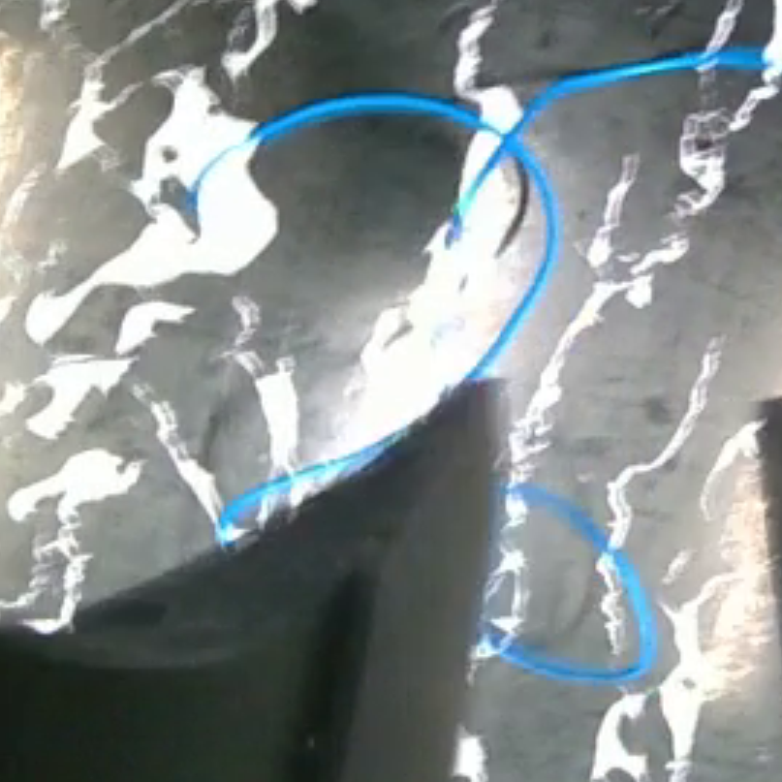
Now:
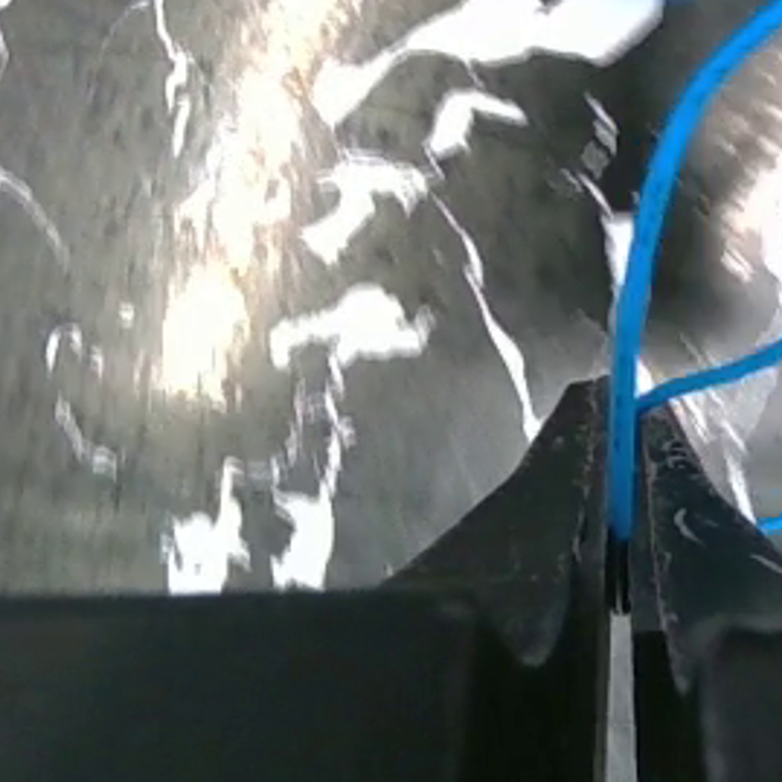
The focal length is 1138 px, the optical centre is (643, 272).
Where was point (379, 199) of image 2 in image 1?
[84, 389]
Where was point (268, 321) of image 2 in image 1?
[7, 490]
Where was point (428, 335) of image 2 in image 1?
[137, 477]
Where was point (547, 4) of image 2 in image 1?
[191, 240]
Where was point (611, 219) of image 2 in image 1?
[259, 377]
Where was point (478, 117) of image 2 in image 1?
[155, 321]
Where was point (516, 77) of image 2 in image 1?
[173, 291]
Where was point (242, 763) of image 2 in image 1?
on the gripper
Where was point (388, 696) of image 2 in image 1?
on the gripper
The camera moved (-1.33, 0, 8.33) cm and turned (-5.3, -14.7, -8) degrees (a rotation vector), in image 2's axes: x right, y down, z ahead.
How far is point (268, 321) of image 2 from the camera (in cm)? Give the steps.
Match in image 1: (7, 490)
Lens distortion: too large to triangulate
Depth by eye ≈ 16.5 cm
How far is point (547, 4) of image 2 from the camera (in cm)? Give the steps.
Match in image 1: (191, 240)
Lens distortion: small
With the camera's turn undone = (191, 240) rotated by (5.3, 14.7, 8) degrees = (516, 100)
Shift in y = 100 − 4 = 96 px
Pixels from centre = 100 − 272 = -172 px
Depth = (focal length × move down − pixels from centre × move ahead) / shift = (1138 × 0 − (-172) × 8.33) / 96 = (0 − (-1432.76)) / 96 = 1432.76 / 96 = 14.9 cm
